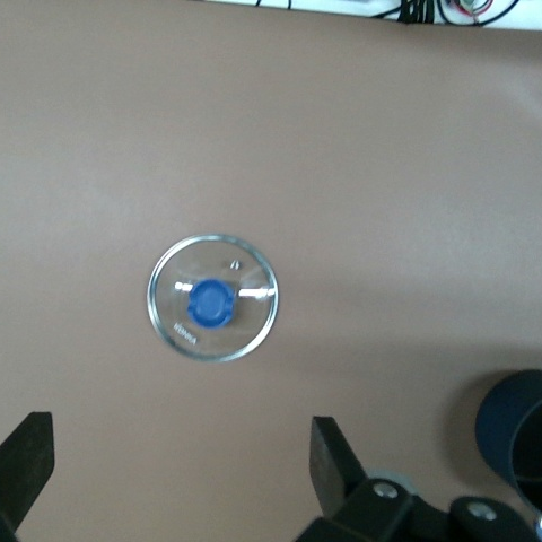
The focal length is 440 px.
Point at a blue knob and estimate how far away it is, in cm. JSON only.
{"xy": [210, 309], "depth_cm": 53.2}
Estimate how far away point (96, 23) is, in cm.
57.2
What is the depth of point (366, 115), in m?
0.567
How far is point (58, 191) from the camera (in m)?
0.586
